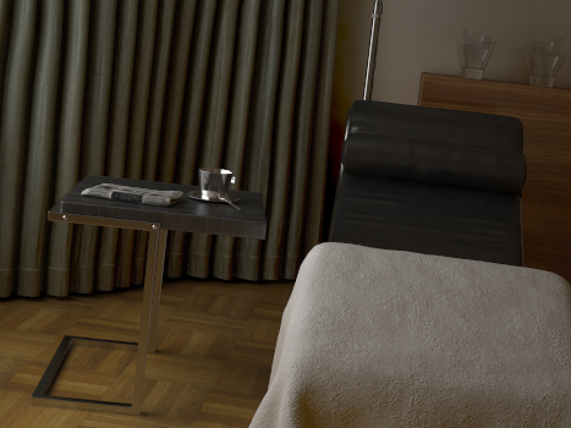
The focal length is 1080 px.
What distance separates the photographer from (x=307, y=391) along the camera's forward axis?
6.98ft

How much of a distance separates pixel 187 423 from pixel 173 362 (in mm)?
481

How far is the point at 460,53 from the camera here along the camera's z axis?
13.7 ft

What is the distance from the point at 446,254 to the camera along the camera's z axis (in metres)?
3.22

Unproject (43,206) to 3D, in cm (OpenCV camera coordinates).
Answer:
(-81, -3, 361)

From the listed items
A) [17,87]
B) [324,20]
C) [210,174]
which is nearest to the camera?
[210,174]

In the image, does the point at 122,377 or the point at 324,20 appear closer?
the point at 122,377

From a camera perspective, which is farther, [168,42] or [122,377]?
[168,42]

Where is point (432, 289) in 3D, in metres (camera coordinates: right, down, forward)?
(0.32, 0.16, 2.38)

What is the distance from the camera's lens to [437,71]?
4515 mm

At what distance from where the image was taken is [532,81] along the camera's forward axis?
4190 mm

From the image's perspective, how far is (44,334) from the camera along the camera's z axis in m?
3.32

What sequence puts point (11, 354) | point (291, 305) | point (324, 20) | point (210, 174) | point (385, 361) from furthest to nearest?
point (324, 20)
point (11, 354)
point (210, 174)
point (291, 305)
point (385, 361)

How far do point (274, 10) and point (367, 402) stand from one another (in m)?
2.31

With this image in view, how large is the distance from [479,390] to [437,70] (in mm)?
2578

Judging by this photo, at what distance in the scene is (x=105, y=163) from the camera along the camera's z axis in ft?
12.4

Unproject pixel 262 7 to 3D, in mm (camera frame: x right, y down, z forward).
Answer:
(-90, -797, 4134)

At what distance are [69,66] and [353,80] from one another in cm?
141

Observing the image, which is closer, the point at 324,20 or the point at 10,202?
the point at 10,202

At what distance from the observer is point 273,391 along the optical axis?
2.18 meters

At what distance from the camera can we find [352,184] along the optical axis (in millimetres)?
3457

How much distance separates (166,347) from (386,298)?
1181mm
